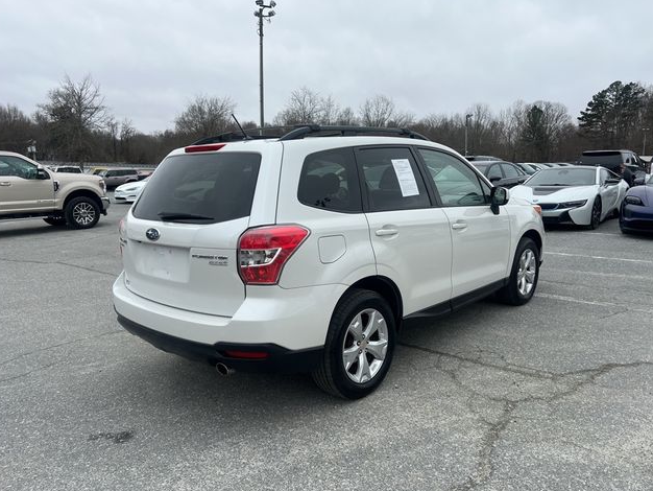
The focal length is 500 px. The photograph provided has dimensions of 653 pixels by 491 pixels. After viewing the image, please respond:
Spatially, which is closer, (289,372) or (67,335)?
(289,372)

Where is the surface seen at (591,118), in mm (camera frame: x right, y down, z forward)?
(40030, -19112, 76206)

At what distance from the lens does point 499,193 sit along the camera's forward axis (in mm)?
4754

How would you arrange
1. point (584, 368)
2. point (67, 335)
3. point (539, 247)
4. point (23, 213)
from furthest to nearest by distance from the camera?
1. point (23, 213)
2. point (539, 247)
3. point (67, 335)
4. point (584, 368)

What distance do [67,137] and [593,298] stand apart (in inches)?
1873

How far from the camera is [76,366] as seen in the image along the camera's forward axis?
4083 mm

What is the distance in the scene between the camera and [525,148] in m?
69.4

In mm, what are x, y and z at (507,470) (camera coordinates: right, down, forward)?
(937, 1164, 2611)

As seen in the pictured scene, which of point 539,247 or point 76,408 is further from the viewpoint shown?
point 539,247

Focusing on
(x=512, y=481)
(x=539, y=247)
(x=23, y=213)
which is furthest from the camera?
(x=23, y=213)

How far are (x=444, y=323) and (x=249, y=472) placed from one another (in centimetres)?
283

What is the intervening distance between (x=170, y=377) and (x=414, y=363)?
1.90m

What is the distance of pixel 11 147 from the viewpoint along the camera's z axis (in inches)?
2664

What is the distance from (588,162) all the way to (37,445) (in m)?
20.1

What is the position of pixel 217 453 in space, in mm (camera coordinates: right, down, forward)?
(-611, 1166, 2819)

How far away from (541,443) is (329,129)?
2393mm

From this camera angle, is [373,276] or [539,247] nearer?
[373,276]

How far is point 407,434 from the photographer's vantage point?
9.76ft

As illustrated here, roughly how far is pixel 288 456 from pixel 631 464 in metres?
1.81

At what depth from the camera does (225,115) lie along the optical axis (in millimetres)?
48424

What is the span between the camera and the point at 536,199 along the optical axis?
1077 cm

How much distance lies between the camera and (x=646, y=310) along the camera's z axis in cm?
521

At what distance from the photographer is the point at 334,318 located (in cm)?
313
